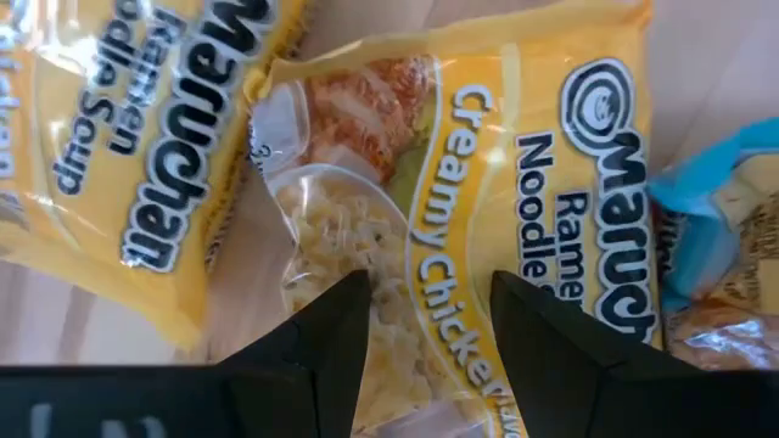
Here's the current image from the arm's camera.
Prompt: Turning the picture a quarter turn clockwise, is the yellow-orange Creamy Chicken packet at (488, 219) then above or below the light blue packet at (716, 211)?
Response: above

Prompt: Looking through the wrist camera, on which side of the gripper would you find the light blue packet at (716, 211): left or right?
Response: right

